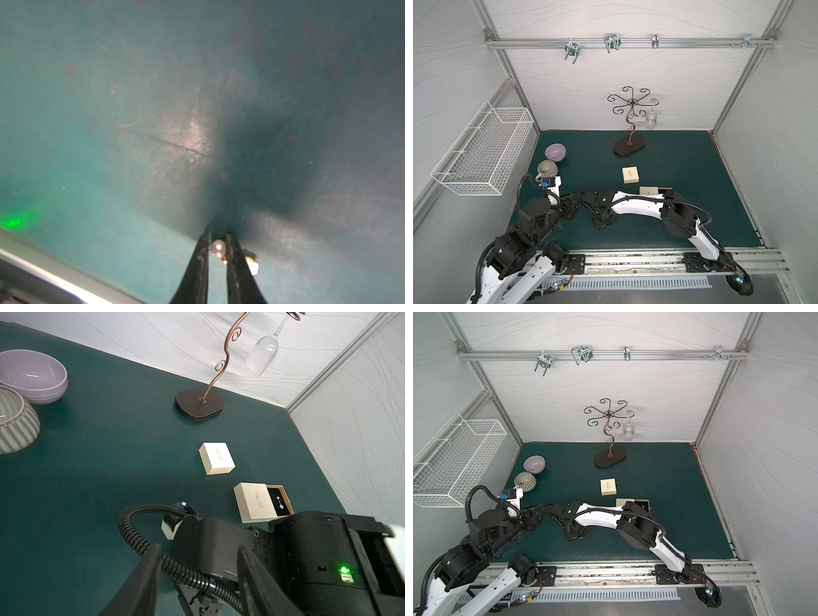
**How far does the pearl earring @ (217, 248) lie from the point of view of this shot?
A) 59 mm B) 92 mm C) 146 mm**
B)

**Can you tell how far point (324, 208) is from the camera?
A) 109 mm B) 216 mm C) 153 mm D) 77 mm**
D)

**What's the range from the camera to point (125, 208)?
A) 52 mm B) 102 mm**
B)

**Depth estimate for point (162, 195), please.
A) 93 mm B) 49 mm C) 178 mm**
A)

**Nearer to camera: point (155, 73), or point (247, 252)?
A) point (247, 252) B) point (155, 73)**
B)

**At what distance from the camera does point (303, 114) appear?
A) 95 mm B) 65 mm**
B)

**How far back from the lens is point (244, 147)?
A) 117 mm B) 75 mm**
B)

**Not the pixel distance, the real one: how far is the pearl earring @ (217, 248) from point (324, 208)?
A) 112 mm B) 14 mm C) 56 mm D) 28 mm**
C)

